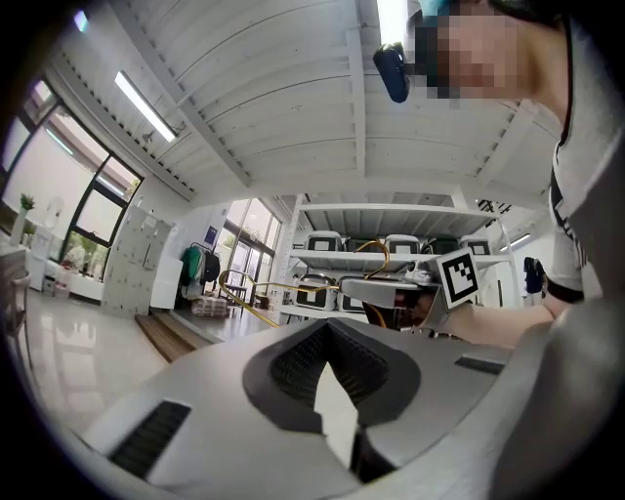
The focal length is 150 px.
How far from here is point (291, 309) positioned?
95.8 centimetres

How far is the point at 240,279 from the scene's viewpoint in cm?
424.2

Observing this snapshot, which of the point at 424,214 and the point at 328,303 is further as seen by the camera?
the point at 424,214

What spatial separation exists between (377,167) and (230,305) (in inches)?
162.20

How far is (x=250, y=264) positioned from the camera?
15.426 ft

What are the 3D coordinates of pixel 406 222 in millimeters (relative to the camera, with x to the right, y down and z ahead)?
(850, -256, 1281)

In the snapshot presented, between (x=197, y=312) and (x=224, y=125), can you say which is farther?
(x=197, y=312)

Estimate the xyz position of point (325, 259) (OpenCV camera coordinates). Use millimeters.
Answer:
(59, 80, 1122)

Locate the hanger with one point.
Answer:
[261, 317]

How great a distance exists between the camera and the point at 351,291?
177 millimetres

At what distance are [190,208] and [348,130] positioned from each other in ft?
11.256

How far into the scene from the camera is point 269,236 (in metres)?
5.642

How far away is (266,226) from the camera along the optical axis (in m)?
5.573

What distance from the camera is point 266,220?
5544mm

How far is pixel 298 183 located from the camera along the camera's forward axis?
210.2cm

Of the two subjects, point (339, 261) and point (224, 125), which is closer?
point (339, 261)

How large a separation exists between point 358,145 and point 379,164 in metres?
0.546

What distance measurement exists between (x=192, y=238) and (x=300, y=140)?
303.9 centimetres
